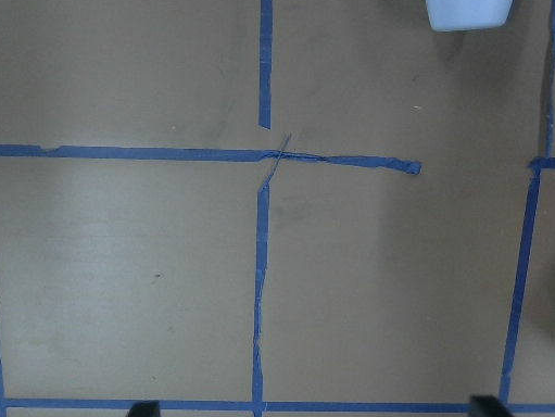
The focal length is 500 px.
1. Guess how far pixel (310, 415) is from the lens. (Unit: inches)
Roughly 19.1 in.
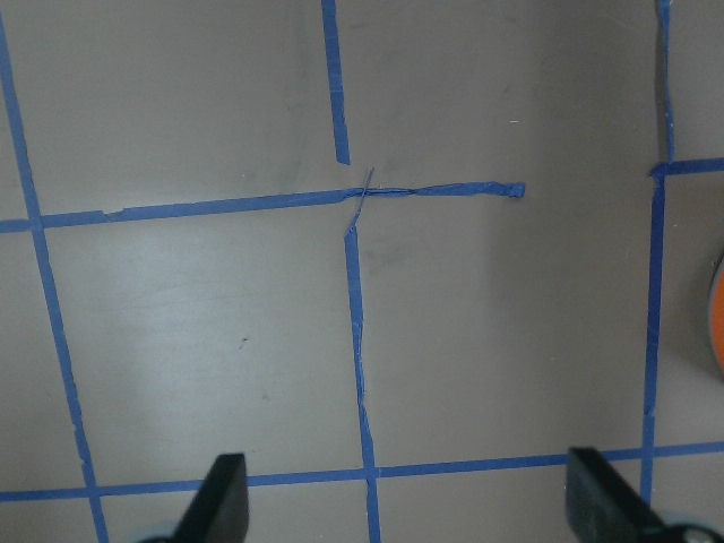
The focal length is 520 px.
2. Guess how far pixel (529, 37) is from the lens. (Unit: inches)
Roughly 14.9 in.
